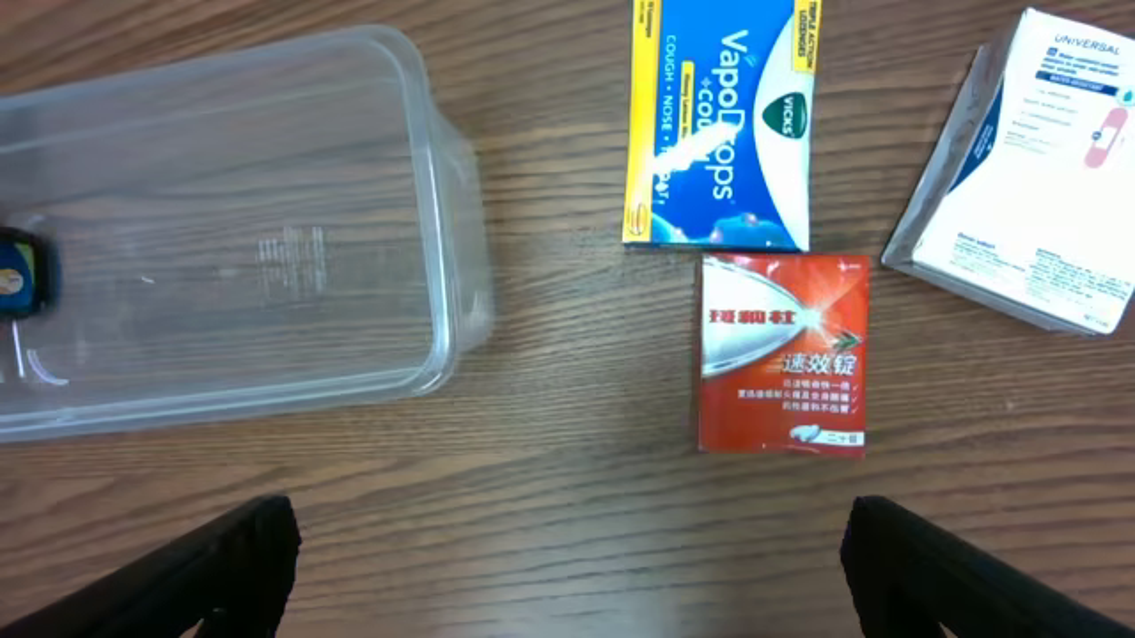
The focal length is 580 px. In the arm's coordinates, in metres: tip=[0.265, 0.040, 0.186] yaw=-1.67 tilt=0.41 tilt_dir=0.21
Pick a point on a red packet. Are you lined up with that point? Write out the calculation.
Red packet: at (782, 396)
Spot straight below the gripper: (614, 369)
Gap right in the picture ≈ 0.074 m
Gap up in the picture ≈ -0.006 m
Picture right, in the arm's axes = (cos(yaw), sin(yaw)) = (cos(-1.67), sin(-1.67)) = (-0.099, -0.995)
Picture up, in the arm's axes = (-sin(yaw), cos(yaw)) = (0.995, -0.099)
Move = gap right × picture right + gap up × picture up = 0.074 × (-0.099, -0.995) + (-0.006) × (0.995, -0.099) = (-0.013, -0.073) m
New position = tip + move = (0.265, 0.040) + (-0.013, -0.073) = (0.252, -0.033) m
Distance to move = √((-0.013)² + (-0.073)²) = 0.074 m
Lined up (within 0.02 m)? 0.074 ≥ 0.02, so no
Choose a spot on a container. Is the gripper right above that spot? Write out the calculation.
Container: at (242, 185)
Spot straight below the gripper: (614, 369)
Gap right in the picture ≈ -0.209 m
Gap up in the picture ≈ 0.097 m
Picture right, in the arm's axes = (cos(yaw), sin(yaw)) = (cos(-1.67), sin(-1.67)) = (-0.099, -0.995)
Picture up, in the arm's axes = (-sin(yaw), cos(yaw)) = (0.995, -0.099)
Move = gap right × picture right + gap up × picture up = -0.209 × (-0.099, -0.995) + 0.097 × (0.995, -0.099) = (0.117, 0.198) m
New position = tip + move = (0.265, 0.040) + (0.117, 0.198) = (0.382, 0.238) m
Distance to move = √(0.117² + 0.198²) = 0.230 m
Lined up (within 0.02 m)? 0.230 ≥ 0.02, so no
